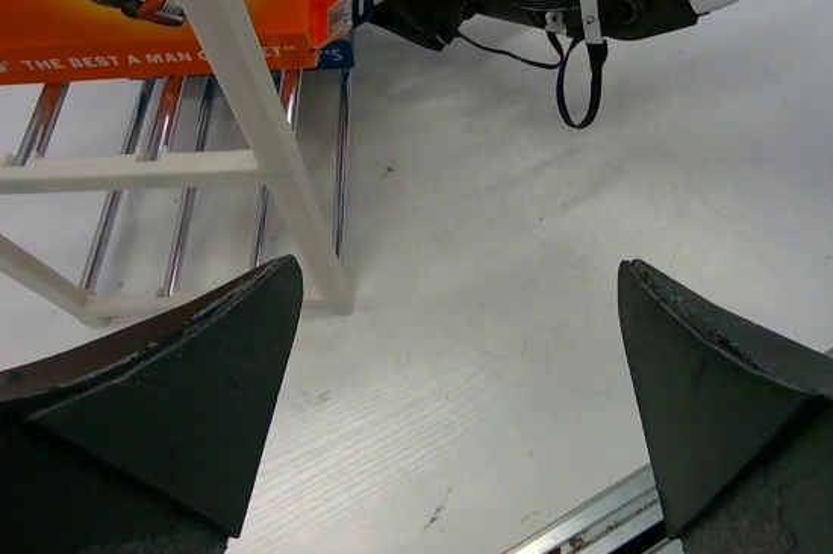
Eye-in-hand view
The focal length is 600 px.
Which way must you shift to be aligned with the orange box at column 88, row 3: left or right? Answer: Left
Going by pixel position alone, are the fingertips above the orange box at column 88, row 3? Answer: No
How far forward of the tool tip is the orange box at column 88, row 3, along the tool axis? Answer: 0.166 m
